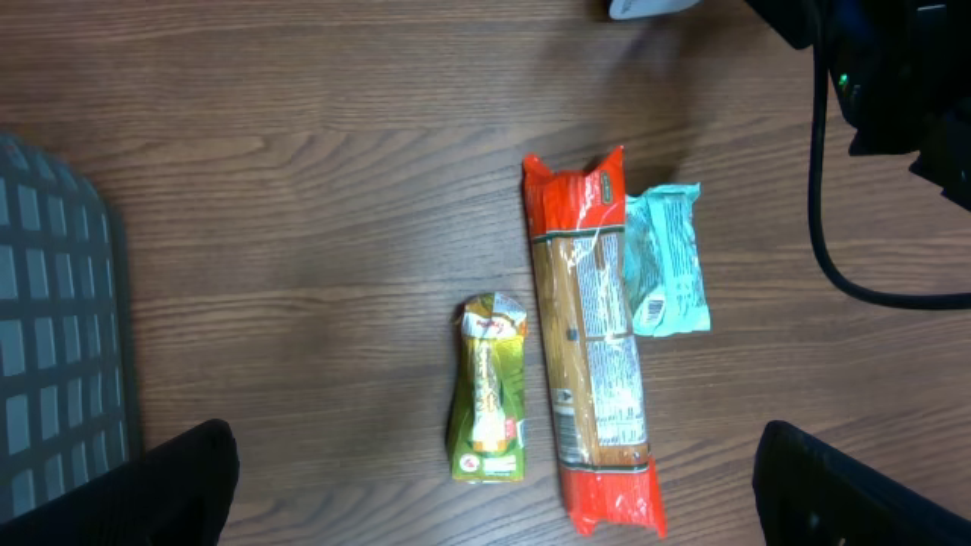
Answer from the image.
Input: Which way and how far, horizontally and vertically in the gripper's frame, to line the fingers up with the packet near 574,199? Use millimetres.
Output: 65 millimeters to the right, 40 millimeters down
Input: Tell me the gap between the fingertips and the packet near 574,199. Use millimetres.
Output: around 298 millimeters
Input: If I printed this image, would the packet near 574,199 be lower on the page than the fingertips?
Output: no
